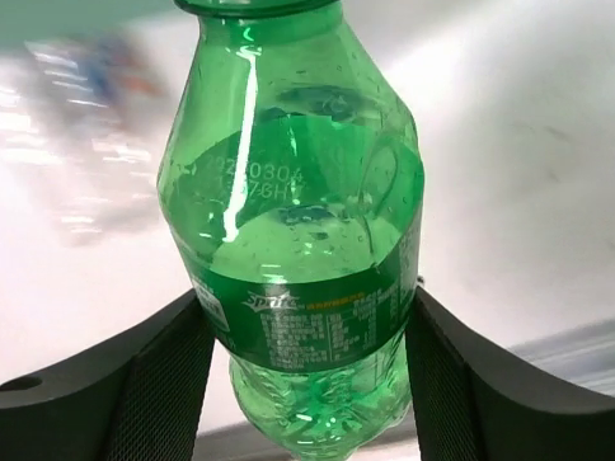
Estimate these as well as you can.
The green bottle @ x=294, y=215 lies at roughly nine centimetres from the camera.
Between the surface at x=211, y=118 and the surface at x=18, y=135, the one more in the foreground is the surface at x=211, y=118.
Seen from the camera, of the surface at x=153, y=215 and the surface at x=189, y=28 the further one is the surface at x=153, y=215.
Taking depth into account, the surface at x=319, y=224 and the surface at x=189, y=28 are thirty centimetres apart.
